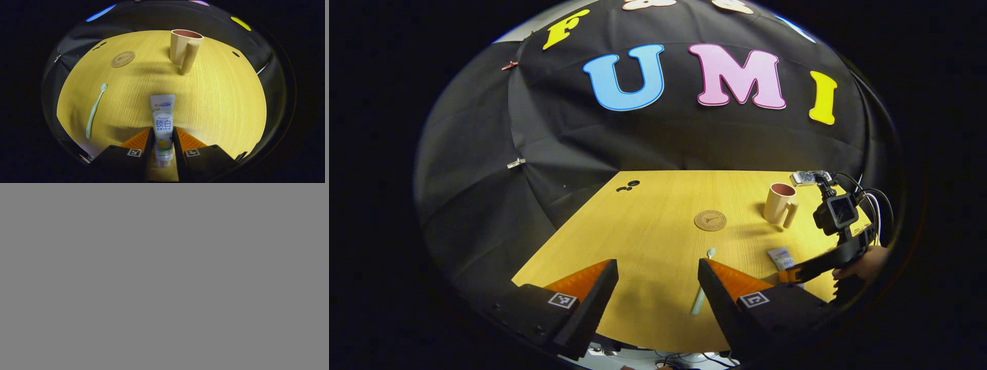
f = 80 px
(1) How much larger is the depth of the coaster seen at x=123, y=59 than that of point x=156, y=81 (cm)?
Solution: roughly 4.5 cm
(2) depth of point x=166, y=78
Use cm.
Solution: roughly 19.4 cm
(3) Measure how far the wooden bench seen at x=215, y=101 and the coaster seen at x=123, y=59 are from each other. Use cm.
Solution: roughly 31.5 cm
